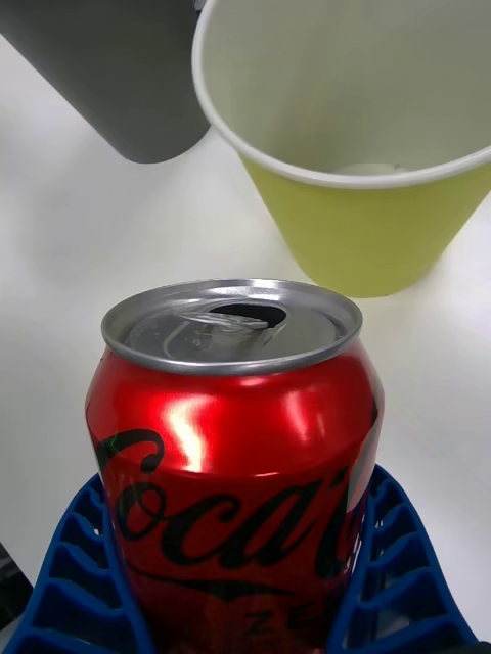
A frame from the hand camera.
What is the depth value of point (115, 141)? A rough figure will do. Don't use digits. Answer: fifty centimetres
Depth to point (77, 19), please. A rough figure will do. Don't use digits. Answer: thirty-three centimetres
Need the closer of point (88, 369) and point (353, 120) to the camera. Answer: point (353, 120)
